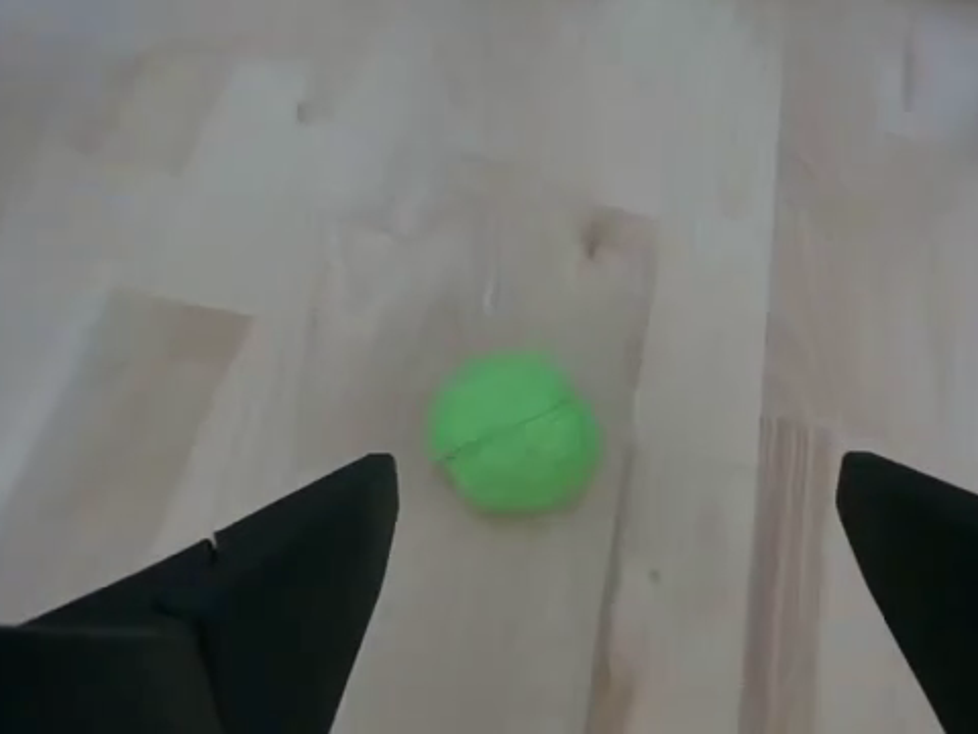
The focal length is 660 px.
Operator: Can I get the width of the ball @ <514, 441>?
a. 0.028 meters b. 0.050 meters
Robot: b
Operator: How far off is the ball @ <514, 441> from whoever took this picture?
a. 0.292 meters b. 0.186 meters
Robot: b
